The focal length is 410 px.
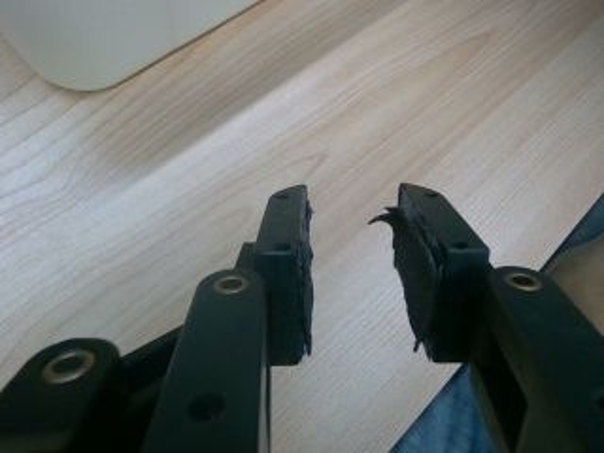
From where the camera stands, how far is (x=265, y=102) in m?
0.21

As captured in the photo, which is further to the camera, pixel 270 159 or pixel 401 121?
pixel 401 121

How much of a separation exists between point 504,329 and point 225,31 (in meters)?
0.21

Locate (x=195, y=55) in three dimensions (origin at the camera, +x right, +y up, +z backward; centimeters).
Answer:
(-5.4, 8.7, -21.2)

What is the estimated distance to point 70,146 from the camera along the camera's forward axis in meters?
0.19

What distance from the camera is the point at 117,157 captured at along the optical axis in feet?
0.63

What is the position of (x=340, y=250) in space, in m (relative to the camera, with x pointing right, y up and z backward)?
(0.019, -0.012, -0.202)

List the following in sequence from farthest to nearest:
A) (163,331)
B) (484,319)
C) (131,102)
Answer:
(131,102) → (163,331) → (484,319)

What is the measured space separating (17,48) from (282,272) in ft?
0.53

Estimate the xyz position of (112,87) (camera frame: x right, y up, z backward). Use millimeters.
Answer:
(-90, 66, -200)

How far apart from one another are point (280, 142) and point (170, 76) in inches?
2.48

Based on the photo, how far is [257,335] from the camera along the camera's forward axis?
6.4 cm

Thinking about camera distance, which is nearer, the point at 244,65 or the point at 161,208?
the point at 161,208

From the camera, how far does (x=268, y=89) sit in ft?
0.71

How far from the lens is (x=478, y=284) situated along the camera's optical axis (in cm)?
7.9

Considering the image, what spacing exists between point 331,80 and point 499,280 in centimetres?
17.7

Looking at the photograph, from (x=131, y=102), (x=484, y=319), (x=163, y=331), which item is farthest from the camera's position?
(x=131, y=102)

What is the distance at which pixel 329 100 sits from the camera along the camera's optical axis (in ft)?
0.72

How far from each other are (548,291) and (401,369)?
0.446 ft

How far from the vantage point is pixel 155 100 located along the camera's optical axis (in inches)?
7.97

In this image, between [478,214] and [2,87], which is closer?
[2,87]

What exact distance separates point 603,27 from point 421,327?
0.31 metres

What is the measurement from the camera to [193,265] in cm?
18.7
